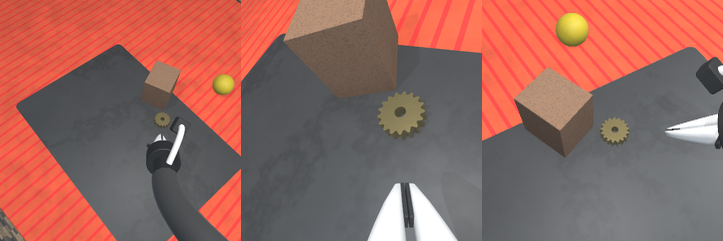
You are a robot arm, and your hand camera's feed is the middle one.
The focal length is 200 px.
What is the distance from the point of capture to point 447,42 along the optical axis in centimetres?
23.1

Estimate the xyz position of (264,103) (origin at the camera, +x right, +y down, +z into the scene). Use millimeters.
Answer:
(-152, -27, 330)

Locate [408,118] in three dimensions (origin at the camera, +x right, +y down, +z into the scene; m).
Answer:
(0.047, -0.002, 0.190)

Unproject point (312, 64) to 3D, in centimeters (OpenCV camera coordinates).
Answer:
(-5.0, -5.9, 21.0)

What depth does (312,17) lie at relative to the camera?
0.185 m

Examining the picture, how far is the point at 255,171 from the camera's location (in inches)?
10.59

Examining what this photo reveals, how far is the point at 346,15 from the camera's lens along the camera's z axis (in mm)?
163

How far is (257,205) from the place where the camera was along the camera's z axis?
0.242 m

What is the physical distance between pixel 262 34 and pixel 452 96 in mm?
430

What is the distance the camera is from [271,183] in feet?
0.813

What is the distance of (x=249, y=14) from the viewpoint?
0.538m

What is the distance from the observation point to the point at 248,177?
26.9 cm

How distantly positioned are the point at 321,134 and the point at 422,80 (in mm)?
139

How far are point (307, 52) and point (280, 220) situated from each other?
0.177m

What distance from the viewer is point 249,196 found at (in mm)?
253
